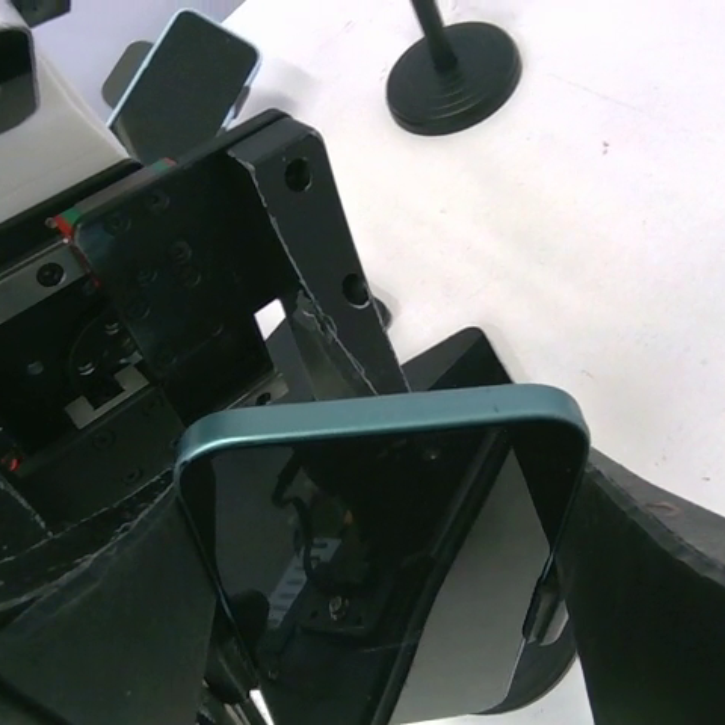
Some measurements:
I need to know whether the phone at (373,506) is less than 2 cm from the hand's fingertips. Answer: nope
